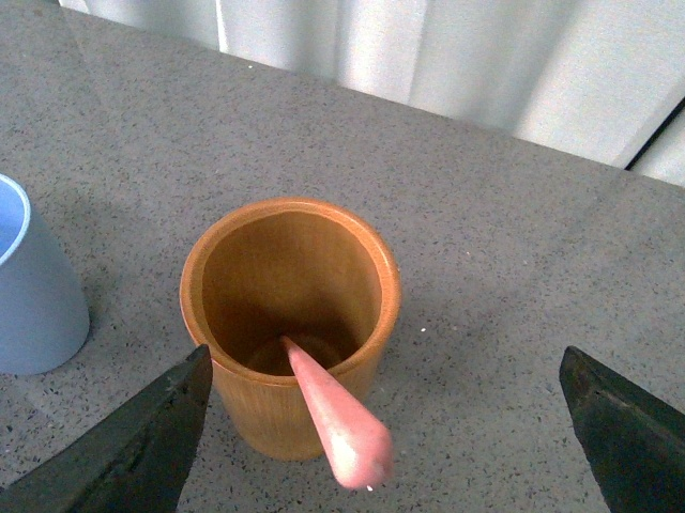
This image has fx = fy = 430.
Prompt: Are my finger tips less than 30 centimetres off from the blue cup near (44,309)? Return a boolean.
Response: true

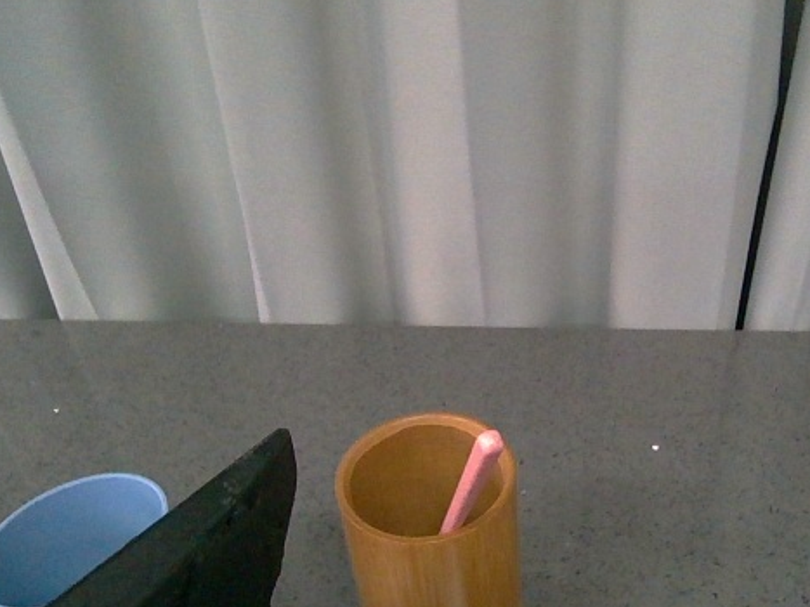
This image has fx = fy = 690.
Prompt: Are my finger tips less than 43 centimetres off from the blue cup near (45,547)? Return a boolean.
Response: true

